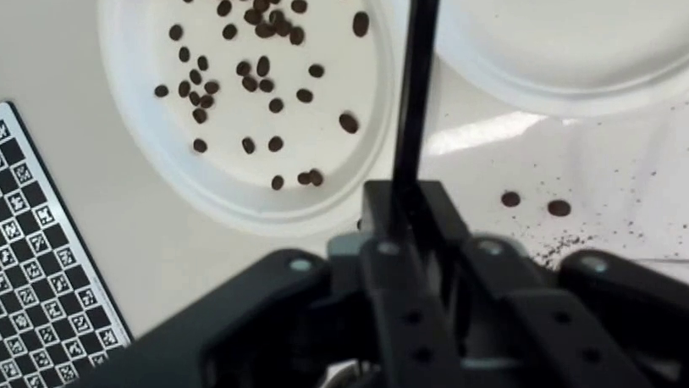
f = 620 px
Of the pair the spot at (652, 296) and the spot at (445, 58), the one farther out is the spot at (445, 58).
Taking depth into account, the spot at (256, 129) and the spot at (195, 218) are ten centimetres apart.
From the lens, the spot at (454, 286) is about fourteen centimetres away.
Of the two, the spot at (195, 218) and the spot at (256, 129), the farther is the spot at (195, 218).
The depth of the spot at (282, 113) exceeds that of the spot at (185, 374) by twenty-seven centimetres.
